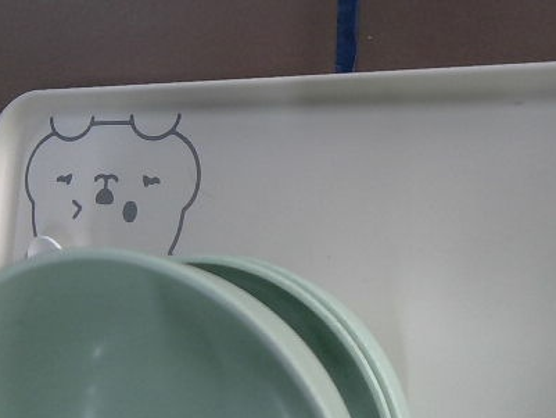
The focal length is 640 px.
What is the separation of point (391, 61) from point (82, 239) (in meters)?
0.18

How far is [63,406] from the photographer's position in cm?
21.3

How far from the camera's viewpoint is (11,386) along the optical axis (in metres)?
0.21

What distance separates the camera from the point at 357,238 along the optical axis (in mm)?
263

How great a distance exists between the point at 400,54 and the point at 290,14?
0.189 ft

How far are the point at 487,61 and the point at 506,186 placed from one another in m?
0.05

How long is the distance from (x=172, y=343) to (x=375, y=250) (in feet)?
0.31

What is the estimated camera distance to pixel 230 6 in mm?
304

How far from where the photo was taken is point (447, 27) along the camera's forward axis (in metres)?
0.25

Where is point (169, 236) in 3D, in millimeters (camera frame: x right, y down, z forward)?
(-51, 13, 306)

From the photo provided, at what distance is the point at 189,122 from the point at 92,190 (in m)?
0.07

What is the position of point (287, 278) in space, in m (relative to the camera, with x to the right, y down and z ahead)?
(0.004, 0.029, 0.268)

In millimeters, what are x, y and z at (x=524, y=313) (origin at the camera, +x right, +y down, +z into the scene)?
(90, 38, 232)

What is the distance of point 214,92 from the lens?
29.7 cm

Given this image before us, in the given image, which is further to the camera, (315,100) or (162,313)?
(315,100)

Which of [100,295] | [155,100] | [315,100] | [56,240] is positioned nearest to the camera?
[100,295]

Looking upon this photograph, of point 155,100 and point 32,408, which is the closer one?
point 32,408

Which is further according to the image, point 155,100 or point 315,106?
point 155,100

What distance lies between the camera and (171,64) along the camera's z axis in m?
0.32

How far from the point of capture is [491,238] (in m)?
0.24

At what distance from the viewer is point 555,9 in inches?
9.28

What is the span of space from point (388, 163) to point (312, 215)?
40mm

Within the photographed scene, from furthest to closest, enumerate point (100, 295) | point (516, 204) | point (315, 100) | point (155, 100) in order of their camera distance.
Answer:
point (155, 100) → point (315, 100) → point (516, 204) → point (100, 295)
